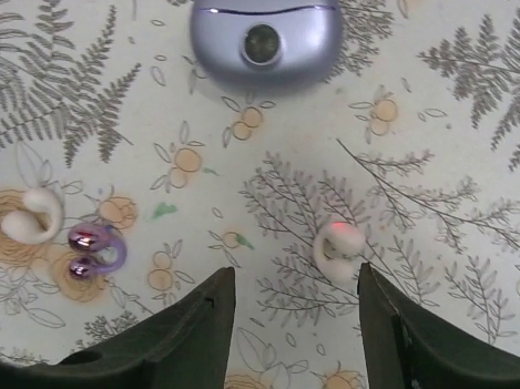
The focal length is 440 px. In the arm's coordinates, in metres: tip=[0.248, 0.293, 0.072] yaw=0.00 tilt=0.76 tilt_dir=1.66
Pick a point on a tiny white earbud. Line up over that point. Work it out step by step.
Tiny white earbud: pixel (20, 226)
Where the gripper would land: (309, 247)
Gap right in the image ≈ -0.137 m
Gap up in the image ≈ 0.010 m
Image right, in the arm's axes = (cos(yaw), sin(yaw)) = (cos(0.00), sin(0.00)) = (1.000, 0.000)
Image up, in the arm's axes = (-sin(yaw), cos(yaw)) = (0.000, 1.000)
Move = gap right × image right + gap up × image up = -0.137 × (1.000, 0.000) + 0.010 × (0.000, 1.000) = (-0.137, 0.010) m
Goal = tip + move = (0.248, 0.293) + (-0.137, 0.010) = (0.111, 0.303) m
Distance to move = √((-0.137)² + 0.010²) = 0.137 m
Lined up before moving (within 0.02 m)? 0.137 ≥ 0.02, so no
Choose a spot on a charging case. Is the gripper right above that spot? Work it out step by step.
Charging case: pixel (267, 24)
Where the gripper would land: (309, 247)
Gap right in the image ≈ -0.014 m
Gap up in the image ≈ 0.092 m
Image right, in the arm's axes = (cos(yaw), sin(yaw)) = (cos(0.00), sin(0.00)) = (1.000, 0.000)
Image up, in the arm's axes = (-sin(yaw), cos(yaw)) = (0.000, 1.000)
Move = gap right × image right + gap up × image up = -0.014 × (1.000, 0.000) + 0.092 × (0.000, 1.000) = (-0.014, 0.092) m
Goal = tip + move = (0.248, 0.293) + (-0.014, 0.092) = (0.234, 0.385) m
Distance to move = √((-0.014)² + 0.092²) = 0.093 m
Lined up (within 0.02 m)? 0.093 ≥ 0.02, so no
